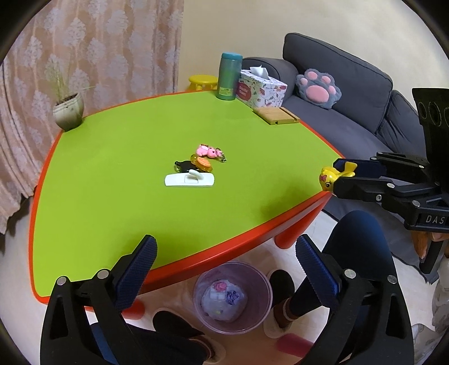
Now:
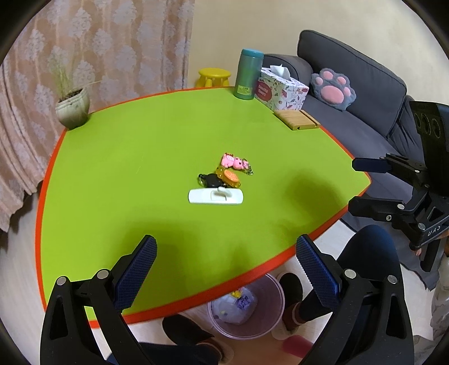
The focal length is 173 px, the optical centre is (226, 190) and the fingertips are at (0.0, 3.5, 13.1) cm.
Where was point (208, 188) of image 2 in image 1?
[182, 173]
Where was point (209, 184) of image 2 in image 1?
[183, 170]
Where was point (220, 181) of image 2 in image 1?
[193, 167]
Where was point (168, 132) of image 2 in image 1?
[152, 130]
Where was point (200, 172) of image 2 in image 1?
[176, 160]
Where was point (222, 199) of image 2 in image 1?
[195, 181]
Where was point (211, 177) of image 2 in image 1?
[185, 164]
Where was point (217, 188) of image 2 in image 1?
[190, 172]
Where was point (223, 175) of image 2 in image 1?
[196, 162]
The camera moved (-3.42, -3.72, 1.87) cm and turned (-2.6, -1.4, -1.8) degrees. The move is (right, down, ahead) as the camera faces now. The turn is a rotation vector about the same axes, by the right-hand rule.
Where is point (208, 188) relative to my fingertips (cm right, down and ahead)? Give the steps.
Match in image 1: (182, 173)
Lens distortion: small
Without the rotation = (182, 173) rotated by (2.6, 1.4, 1.8) degrees = (187, 164)
Disparity in y = 164 - 188 = -24 px
Pixels from centre = 164 - 190 = -26 px
Depth = (focal length * move down - pixels from centre * move ahead) / disparity = (173 * (-3.72) - (-26) * 1.87) / (-24) = (-643.56 - (-48.62)) / (-24) = -594.94 / (-24) = 24.8 cm
Right of the camera = (x - centre x) * depth / focal length = (208 - 226) * 24.8 / 173 = -2.6 cm
Down from the camera = (y - centre y) * depth / focal length = (188 - 190) * 24.8 / 173 = -0.3 cm
Offset = (right, down, depth) - fingertips = (-2.6, -0.3, 24.8) - (0.0, 3.5, 13.1) = (-2.6, -3.8, 11.7) cm
If I closed now, would that point be between the fingertips? no
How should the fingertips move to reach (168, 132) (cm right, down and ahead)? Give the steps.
Match in image 1: (152, 130)
Lens distortion: too large to triangulate
Depth by eye ≈ 31.7 cm
Right of the camera ≈ -11.6 cm
Down from the camera ≈ -11.5 cm
Offset = (right, down, depth) - fingertips = (-11.6, -11.5, 31.7) - (0.0, 3.5, 13.1) = (-11.6, -15.0, 18.6) cm
If I closed now, would that point be between the fingertips? no
